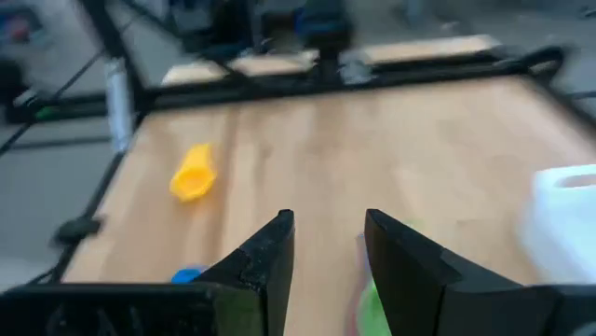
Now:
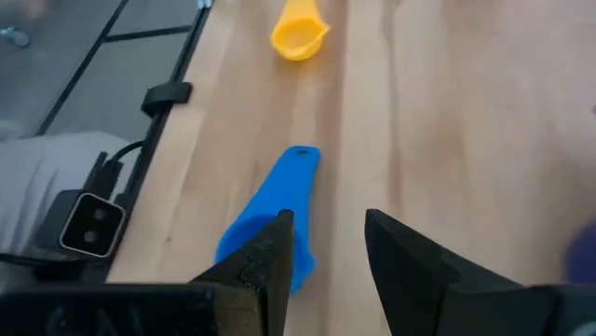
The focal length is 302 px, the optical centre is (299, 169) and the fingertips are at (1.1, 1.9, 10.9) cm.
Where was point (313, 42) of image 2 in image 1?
[205, 184]
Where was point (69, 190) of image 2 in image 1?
out of view
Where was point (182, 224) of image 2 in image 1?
out of view
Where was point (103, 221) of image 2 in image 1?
out of view
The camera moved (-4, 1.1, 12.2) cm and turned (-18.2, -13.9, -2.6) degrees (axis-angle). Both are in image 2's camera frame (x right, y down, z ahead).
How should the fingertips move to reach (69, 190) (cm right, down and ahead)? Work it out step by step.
Match in image 1: out of view, so can't triangulate
Depth ≈ 24.6 cm
Right of the camera ≈ -19.0 cm
Down from the camera ≈ 1.8 cm
From the fingertips = (right, down, depth) - fingertips = (-19.0, 1.8, 24.6) - (1.1, 1.9, 10.9) = (-20.1, -0.1, 13.7) cm
Between the fingers? no
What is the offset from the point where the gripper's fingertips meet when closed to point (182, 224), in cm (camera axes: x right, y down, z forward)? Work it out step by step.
Match in image 1: out of view, so can't triangulate
Depth ≈ 25.4 cm
Right of the camera = (x - centre x) * depth / focal length = (182 - 299) * 25.4 / 302 = -9.8 cm
Down from the camera = (y - centre y) * depth / focal length = (224 - 169) * 25.4 / 302 = 4.6 cm
From the fingertips = (right, down, depth) - fingertips = (-9.8, 4.6, 25.4) - (1.1, 1.9, 10.9) = (-10.9, 2.7, 14.5) cm
Between the fingers? no
